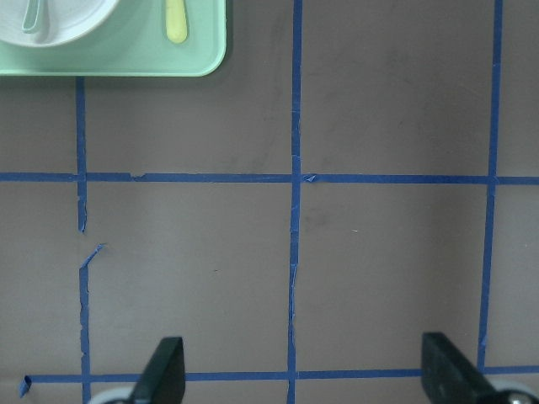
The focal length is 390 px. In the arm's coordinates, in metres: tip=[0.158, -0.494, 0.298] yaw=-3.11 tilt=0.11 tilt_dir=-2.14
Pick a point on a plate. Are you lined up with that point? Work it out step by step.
Plate: at (68, 18)
Going straight down, the gripper lands at: (267, 248)
Error right in the picture ≈ -0.214 m
Error up in the picture ≈ 0.261 m
Picture right, in the arm's axes = (cos(yaw), sin(yaw)) = (cos(-3.11), sin(-3.11)) = (-1.000, -0.032)
Picture up, in the arm's axes = (-sin(yaw), cos(yaw)) = (0.032, -1.000)
Move = error right * picture right + error up * picture up = -0.214 * (-1.000, -0.032) + 0.261 * (0.032, -1.000) = (0.222, -0.254) m
Target = tip + move = (0.158, -0.494) + (0.222, -0.254) = (0.380, -0.748) m
Length of the move = sqrt(0.222^2 + (-0.254)^2) = 0.337 m
Lined up (within 0.02 m)? 0.337 >= 0.02, so no
